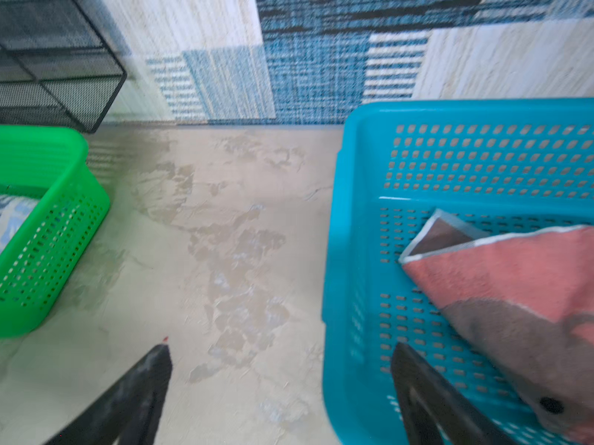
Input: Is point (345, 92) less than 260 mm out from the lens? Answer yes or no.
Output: no
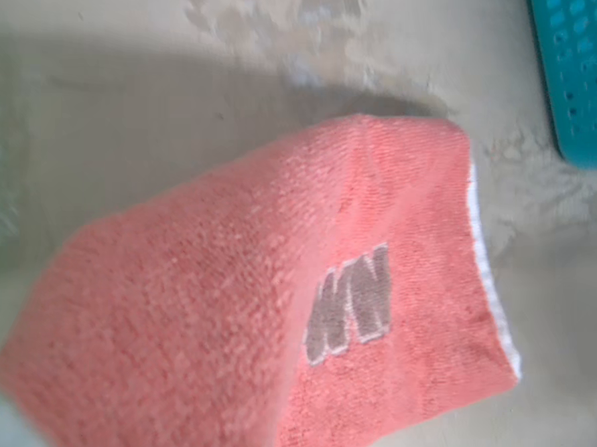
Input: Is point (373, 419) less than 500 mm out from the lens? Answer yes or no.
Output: yes
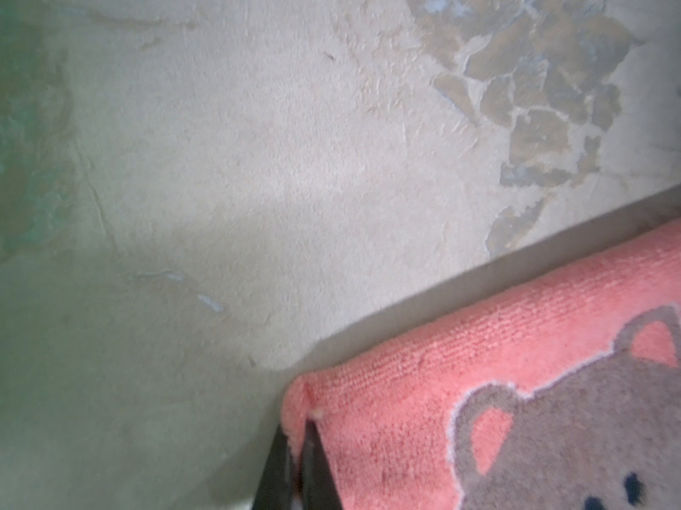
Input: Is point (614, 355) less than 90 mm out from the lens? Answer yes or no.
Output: no
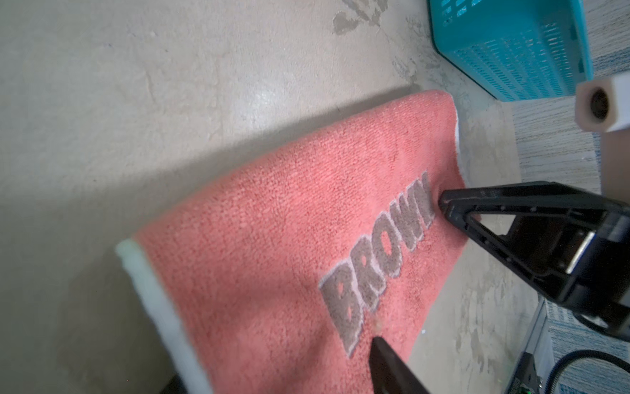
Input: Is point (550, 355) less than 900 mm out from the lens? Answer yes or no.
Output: yes
